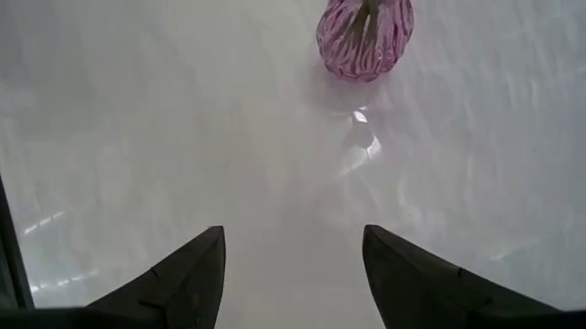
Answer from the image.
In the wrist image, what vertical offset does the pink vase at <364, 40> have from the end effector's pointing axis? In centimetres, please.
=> Estimate: 7 cm up.
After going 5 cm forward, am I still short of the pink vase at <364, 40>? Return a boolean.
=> True
